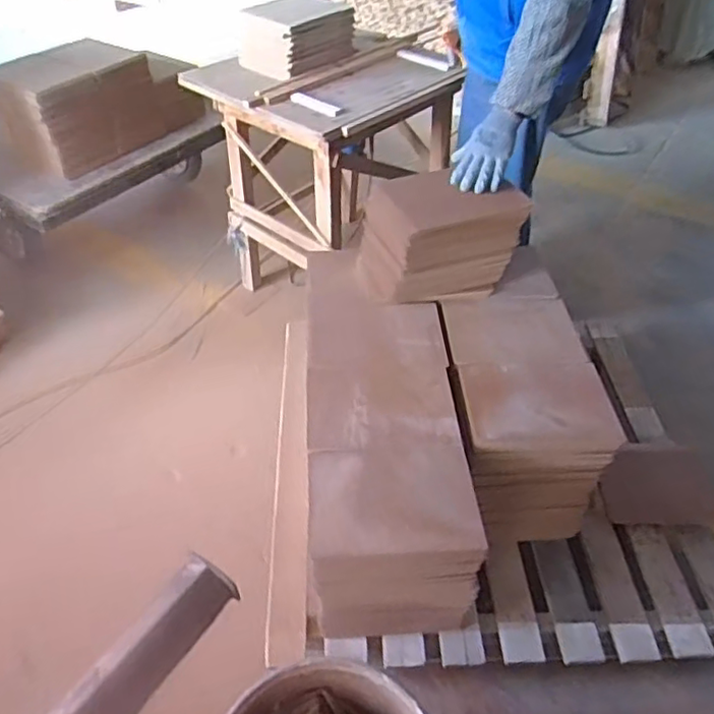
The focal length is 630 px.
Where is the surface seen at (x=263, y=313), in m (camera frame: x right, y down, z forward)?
(-0.309, -0.144, 2.108)

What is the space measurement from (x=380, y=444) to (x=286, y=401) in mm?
567

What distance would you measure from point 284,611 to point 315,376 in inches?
18.55

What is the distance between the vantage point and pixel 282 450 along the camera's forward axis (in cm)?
151.9

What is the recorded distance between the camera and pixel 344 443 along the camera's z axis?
43.72 inches

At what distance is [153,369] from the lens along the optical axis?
1859mm

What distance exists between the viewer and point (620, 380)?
165.5 centimetres

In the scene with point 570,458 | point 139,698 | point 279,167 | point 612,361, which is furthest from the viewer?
point 279,167

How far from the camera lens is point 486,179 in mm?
1287

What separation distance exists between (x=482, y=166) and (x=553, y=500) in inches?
28.77

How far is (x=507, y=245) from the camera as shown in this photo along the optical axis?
51.32 inches

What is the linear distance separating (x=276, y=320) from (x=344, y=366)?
91.2cm

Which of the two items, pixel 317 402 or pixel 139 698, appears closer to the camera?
pixel 139 698

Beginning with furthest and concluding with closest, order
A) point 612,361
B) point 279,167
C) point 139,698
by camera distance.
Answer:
point 279,167 → point 612,361 → point 139,698

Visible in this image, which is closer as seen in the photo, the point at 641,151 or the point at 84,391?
the point at 84,391

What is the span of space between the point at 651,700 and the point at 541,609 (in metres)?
0.25

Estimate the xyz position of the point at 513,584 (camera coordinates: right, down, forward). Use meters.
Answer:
(0.319, 0.464, 1.296)

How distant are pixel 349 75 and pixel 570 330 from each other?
3.110 ft

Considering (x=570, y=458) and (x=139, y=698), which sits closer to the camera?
(x=139, y=698)

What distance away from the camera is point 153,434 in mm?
1790

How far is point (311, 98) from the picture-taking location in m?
1.59

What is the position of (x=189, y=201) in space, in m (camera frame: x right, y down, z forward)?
(-0.660, -0.612, 2.503)

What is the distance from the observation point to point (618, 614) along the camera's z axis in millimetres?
1270
